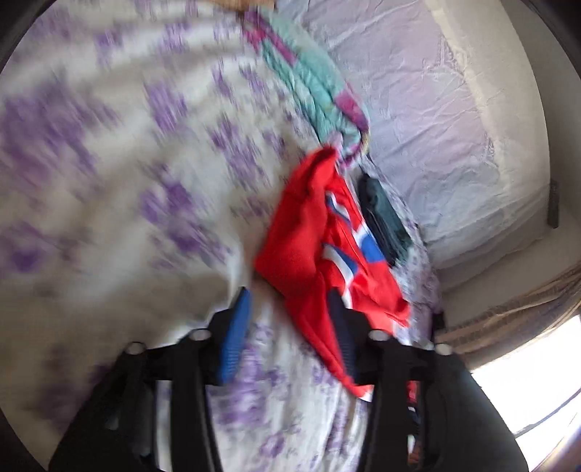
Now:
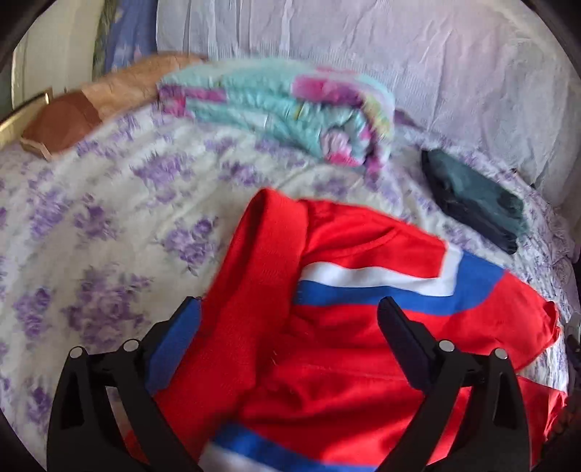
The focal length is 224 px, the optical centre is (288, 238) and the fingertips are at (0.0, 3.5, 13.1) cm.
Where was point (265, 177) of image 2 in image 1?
[301, 133]
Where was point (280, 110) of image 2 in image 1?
[320, 98]
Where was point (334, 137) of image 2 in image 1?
[337, 136]
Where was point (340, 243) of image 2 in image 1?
[337, 191]
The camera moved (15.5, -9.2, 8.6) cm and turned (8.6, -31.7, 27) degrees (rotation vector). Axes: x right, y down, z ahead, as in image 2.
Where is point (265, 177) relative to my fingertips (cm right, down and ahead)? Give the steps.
In image 1: (301, 133)
Lens distortion: small
With the camera's turn undone = (301, 133) rotated by (-8.6, 31.7, -27) degrees = (383, 136)
Parallax in x = 383 − 265 = 118 px
Pixels from centre = 383 − 288 = 95 px
Depth = (focal length × move right − pixels from centre × move ahead) ÷ parallax = (224 × 15.5 − 95 × 8.6) ÷ 118 = (3472 − 817) ÷ 118 = 2655 ÷ 118 = 22.5 cm
Right of the camera ≈ -2.4 cm
Down from the camera ≈ -6.3 cm
Offset = (right, down, depth) − fingertips = (-2.4, -6.3, 22.5) − (0.0, 3.5, 13.1) = (-2.4, -9.8, 9.4) cm
Between the fingers? no
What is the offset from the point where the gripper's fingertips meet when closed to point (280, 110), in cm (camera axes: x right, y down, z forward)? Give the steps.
In image 1: (320, 98)
Lens distortion: too large to triangulate
Depth by eye ≈ 28.3 cm
Right of the camera ≈ -1.1 cm
Down from the camera ≈ -18.4 cm
Offset = (right, down, depth) − fingertips = (-1.1, -18.4, 28.3) − (0.0, 3.5, 13.1) = (-1.1, -21.9, 15.2) cm
Between the fingers? no
